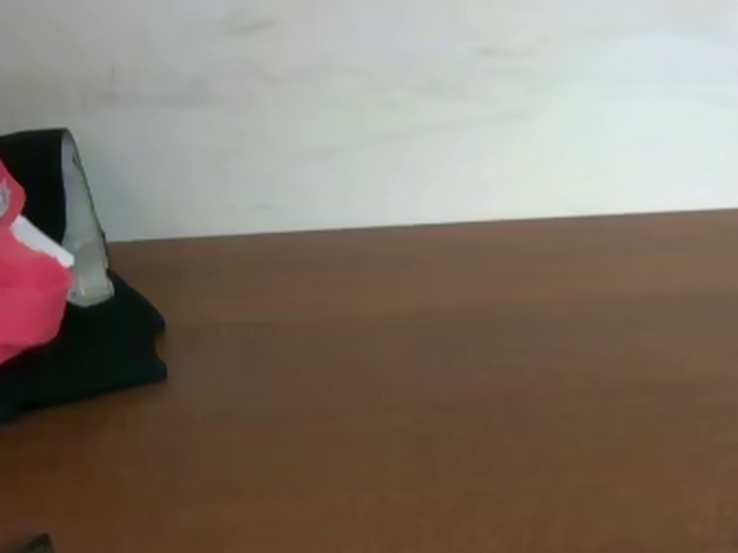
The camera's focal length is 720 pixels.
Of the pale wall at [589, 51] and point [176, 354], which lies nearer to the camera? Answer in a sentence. In this photo, of the pale wall at [589, 51] and point [176, 354], the one closer to the camera is point [176, 354].
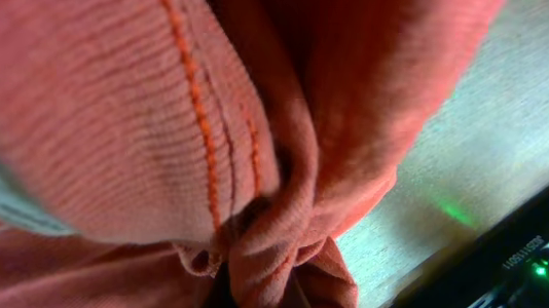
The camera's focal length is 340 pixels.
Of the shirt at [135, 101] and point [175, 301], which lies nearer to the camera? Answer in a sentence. In this photo, of the shirt at [135, 101] and point [175, 301], the one closer to the camera is the shirt at [135, 101].
